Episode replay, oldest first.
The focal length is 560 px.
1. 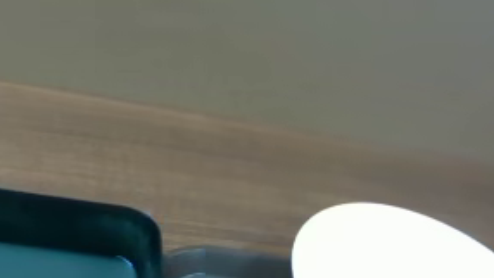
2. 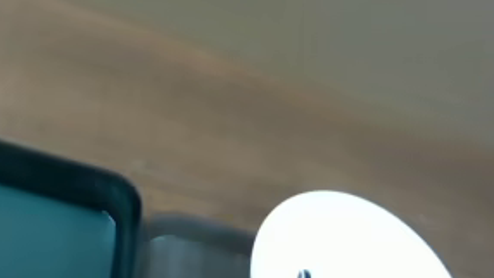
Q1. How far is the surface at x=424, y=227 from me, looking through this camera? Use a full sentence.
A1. Relative to the camera, the surface at x=424, y=227 sits at a depth of 22.9 in.

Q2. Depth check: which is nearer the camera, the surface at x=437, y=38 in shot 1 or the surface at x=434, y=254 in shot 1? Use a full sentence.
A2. Between the surface at x=437, y=38 in shot 1 and the surface at x=434, y=254 in shot 1, the one more in the foreground is the surface at x=434, y=254 in shot 1.

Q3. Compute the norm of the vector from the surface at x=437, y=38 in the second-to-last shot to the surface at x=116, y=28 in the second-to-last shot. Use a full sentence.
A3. The real-world distance between the surface at x=437, y=38 in the second-to-last shot and the surface at x=116, y=28 in the second-to-last shot is approximately 13.6 in.

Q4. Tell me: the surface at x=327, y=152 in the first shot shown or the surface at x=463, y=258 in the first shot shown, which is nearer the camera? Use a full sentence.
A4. Between the surface at x=327, y=152 in the first shot shown and the surface at x=463, y=258 in the first shot shown, the one that comes first in depth is the surface at x=463, y=258 in the first shot shown.

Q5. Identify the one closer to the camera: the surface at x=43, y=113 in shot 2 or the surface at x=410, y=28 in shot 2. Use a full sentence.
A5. In the depth comparison of the surface at x=43, y=113 in shot 2 and the surface at x=410, y=28 in shot 2, the closer one is the surface at x=43, y=113 in shot 2.

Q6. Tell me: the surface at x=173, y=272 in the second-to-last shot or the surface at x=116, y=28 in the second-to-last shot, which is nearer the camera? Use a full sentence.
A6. Between the surface at x=173, y=272 in the second-to-last shot and the surface at x=116, y=28 in the second-to-last shot, the one more in the foreground is the surface at x=173, y=272 in the second-to-last shot.

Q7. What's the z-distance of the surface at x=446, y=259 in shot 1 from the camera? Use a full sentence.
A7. The distance between the camera and the surface at x=446, y=259 in shot 1 comes out to 17.3 in.

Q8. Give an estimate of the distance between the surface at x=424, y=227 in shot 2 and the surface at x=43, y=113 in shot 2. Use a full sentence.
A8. The vector from the surface at x=424, y=227 in shot 2 to the surface at x=43, y=113 in shot 2 has a length of 15.0 in.

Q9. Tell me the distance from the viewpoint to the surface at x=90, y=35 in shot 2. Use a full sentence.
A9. The picture puts the surface at x=90, y=35 in shot 2 at a depth of 22.6 in.

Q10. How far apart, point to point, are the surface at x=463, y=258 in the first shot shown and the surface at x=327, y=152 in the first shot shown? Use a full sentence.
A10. The actual distance between the surface at x=463, y=258 in the first shot shown and the surface at x=327, y=152 in the first shot shown is close to 8.8 in.

